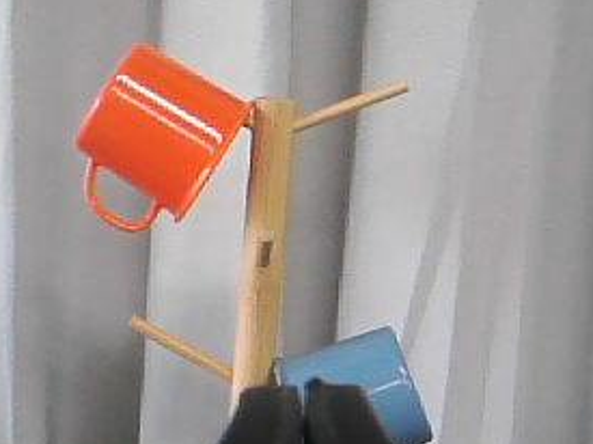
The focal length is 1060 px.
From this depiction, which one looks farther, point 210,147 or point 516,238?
point 516,238

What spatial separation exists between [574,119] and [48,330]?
1.287 ft

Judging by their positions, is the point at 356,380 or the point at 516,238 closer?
the point at 356,380

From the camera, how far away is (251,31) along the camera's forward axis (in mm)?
663

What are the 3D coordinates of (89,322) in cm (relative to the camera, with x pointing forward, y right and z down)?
(76.9, -15.0, 7.2)

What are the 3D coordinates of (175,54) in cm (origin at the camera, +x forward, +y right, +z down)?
(69.2, -7.9, -10.9)

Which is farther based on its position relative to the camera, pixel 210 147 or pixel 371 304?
pixel 371 304

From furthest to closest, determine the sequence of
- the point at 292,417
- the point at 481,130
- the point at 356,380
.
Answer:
the point at 481,130
the point at 356,380
the point at 292,417

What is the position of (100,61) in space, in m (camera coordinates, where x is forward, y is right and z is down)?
(0.722, -0.134, -0.109)

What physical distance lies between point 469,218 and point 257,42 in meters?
0.177

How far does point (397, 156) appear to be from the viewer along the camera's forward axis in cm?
69.1

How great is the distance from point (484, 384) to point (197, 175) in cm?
30.2

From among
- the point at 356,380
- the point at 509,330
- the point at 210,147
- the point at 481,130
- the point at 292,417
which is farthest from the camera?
the point at 509,330

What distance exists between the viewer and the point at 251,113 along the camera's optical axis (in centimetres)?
53.9

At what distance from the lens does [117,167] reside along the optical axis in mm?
540

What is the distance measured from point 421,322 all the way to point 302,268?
9.1 centimetres

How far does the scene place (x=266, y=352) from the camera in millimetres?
579

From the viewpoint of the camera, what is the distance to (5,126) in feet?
2.282

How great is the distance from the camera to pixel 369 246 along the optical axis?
0.716 meters

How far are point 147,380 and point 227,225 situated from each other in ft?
0.458

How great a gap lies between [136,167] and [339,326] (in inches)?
10.23

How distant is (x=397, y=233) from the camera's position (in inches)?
27.76

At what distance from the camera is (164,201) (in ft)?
1.778
